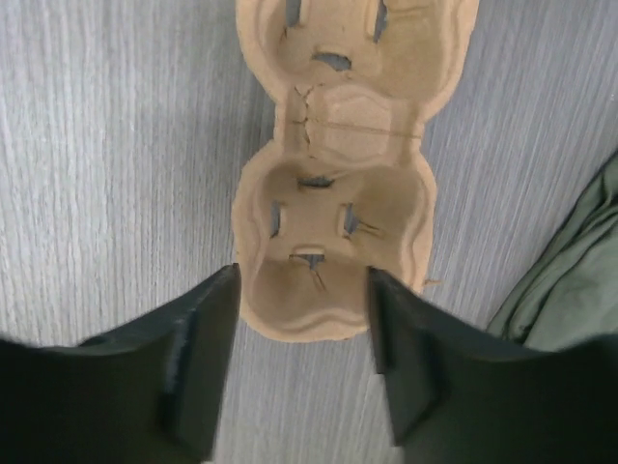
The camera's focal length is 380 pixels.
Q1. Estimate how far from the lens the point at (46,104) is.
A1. 6.4 in.

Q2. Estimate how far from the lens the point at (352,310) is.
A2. 7.7 in.

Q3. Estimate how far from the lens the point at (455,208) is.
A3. 9.8 in.

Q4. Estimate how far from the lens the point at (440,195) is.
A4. 9.6 in.

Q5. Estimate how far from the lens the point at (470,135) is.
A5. 9.3 in.

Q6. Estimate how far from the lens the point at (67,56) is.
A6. 6.3 in.

